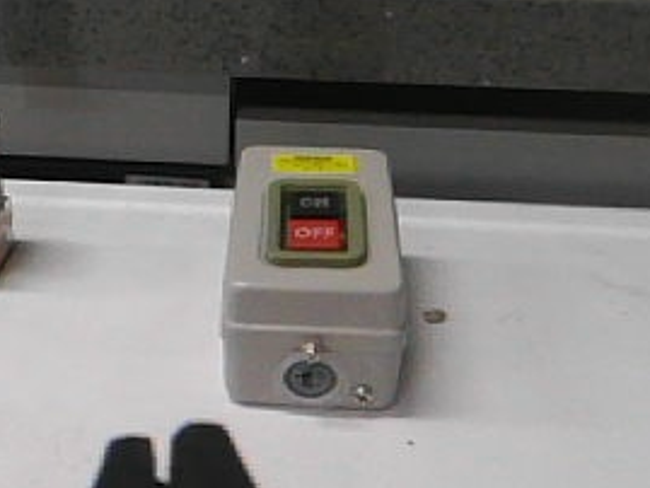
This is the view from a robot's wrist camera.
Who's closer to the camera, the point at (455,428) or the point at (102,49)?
point at (455,428)

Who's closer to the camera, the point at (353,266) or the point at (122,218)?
point at (353,266)

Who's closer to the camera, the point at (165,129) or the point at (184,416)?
point at (184,416)

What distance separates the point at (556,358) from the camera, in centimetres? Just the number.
44.2

